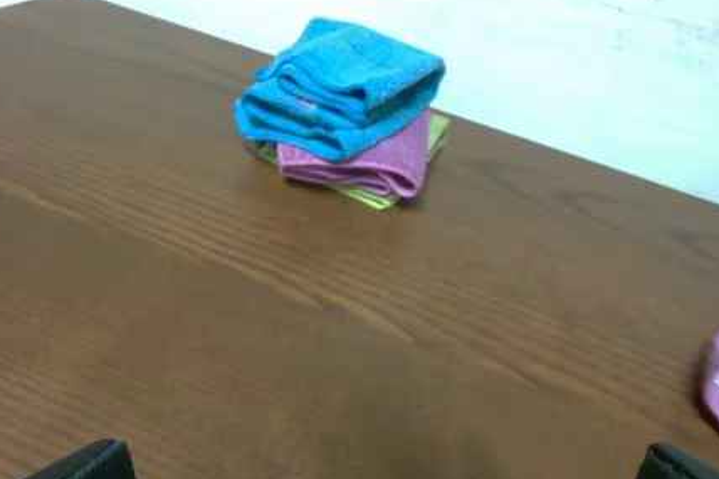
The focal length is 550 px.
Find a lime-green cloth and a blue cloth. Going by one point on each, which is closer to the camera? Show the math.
Lime-green cloth: at (262, 148), depth: about 43.0 cm
Blue cloth: at (348, 84), depth: about 38.3 cm
Comparison: 38.3 < 43.0
Closer to the camera: blue cloth
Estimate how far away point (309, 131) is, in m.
0.383
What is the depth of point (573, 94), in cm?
58.3
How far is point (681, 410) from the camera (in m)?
0.333
